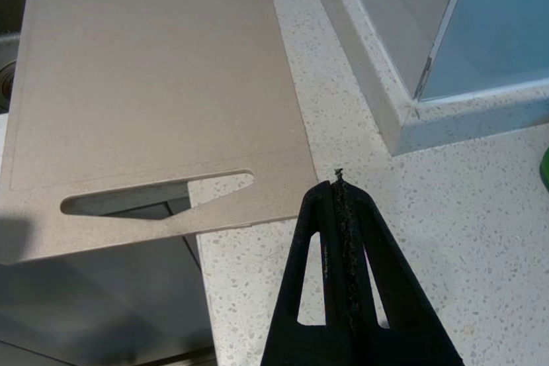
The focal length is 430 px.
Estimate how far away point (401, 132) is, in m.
0.341
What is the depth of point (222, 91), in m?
0.395
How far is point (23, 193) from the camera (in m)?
0.343
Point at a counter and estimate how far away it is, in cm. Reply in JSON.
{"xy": [465, 249], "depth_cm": 33.1}
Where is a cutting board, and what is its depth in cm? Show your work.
Position in the image: (149, 84)
Edges: (8, 120), (291, 75)
Span in pixels = √((291 - 8)² + (120 - 75)²) = 287 px
Physical span ≈ 25.6 cm
Depth = focal length × physical span / span in pixels = 430 × 25.6 / 287 = 38.4 cm
